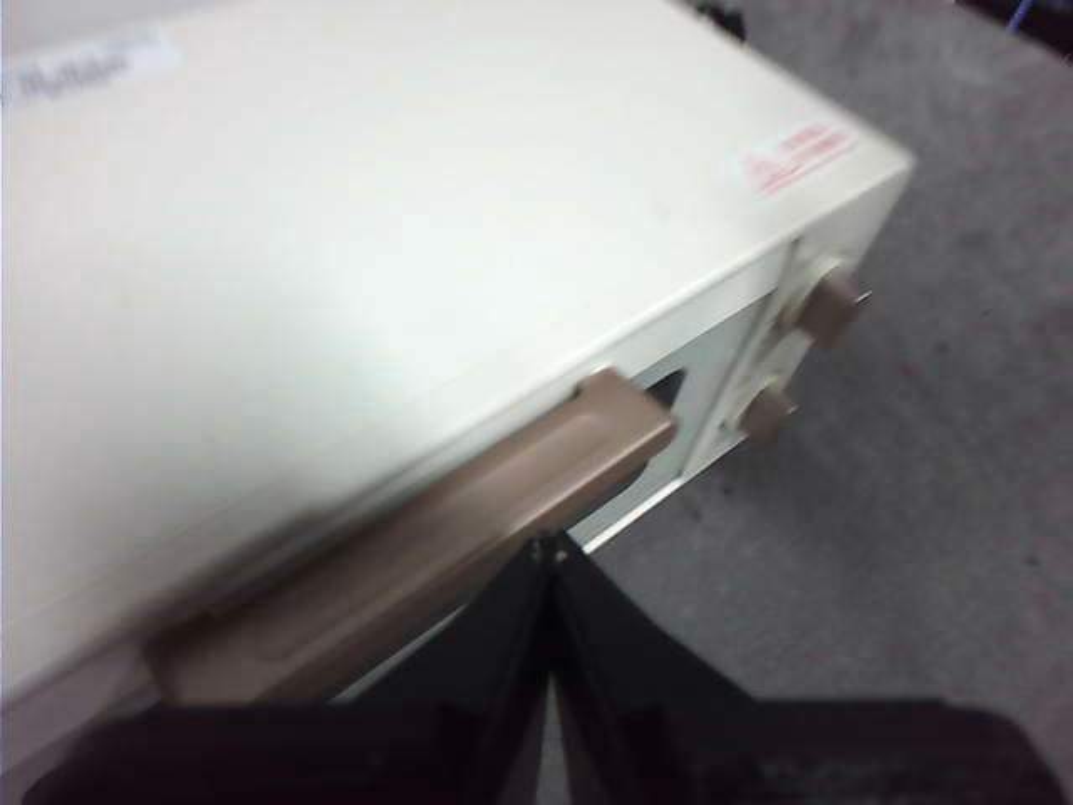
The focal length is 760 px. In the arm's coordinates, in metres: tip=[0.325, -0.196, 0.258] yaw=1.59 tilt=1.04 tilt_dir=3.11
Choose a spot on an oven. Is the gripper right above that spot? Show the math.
Oven: at (388, 252)
Going straight down, the gripper lands at: (540, 675)
Gap right in the picture ~ -0.045 m
Gap up in the picture ~ 0.119 m
Picture right, in the arm's axes = (cos(yaw), sin(yaw)) = (cos(1.59), sin(1.59)) = (-0.019, 1.000)
Picture up, in the arm's axes = (-sin(yaw), cos(yaw)) = (-1.000, -0.019)
Move = gap right * picture right + gap up * picture up = -0.045 * (-0.019, 1.000) + 0.119 * (-1.000, -0.019) = (-0.118, -0.047) m
New position = tip + move = (0.325, -0.196) + (-0.118, -0.047) = (0.207, -0.243) m
Length of the move = sqrt((-0.118)**2 + (-0.047)**2) = 0.127 m
Lined up (within 0.02 m)? 0.127 >= 0.02, so no
